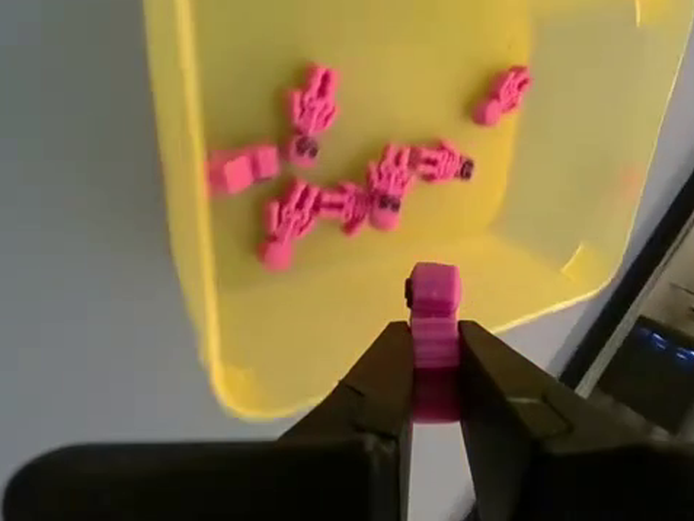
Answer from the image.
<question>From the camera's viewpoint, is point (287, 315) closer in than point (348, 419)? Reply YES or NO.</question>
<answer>NO.</answer>
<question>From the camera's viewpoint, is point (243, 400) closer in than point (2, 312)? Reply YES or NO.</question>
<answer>YES.</answer>
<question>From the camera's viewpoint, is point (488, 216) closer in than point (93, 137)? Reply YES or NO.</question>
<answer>NO.</answer>
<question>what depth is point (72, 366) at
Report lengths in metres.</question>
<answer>Approximately 0.165 metres.</answer>
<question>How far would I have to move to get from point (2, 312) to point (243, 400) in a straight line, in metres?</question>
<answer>Approximately 0.080 metres.</answer>
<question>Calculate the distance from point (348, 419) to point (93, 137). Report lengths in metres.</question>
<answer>Approximately 0.123 metres.</answer>
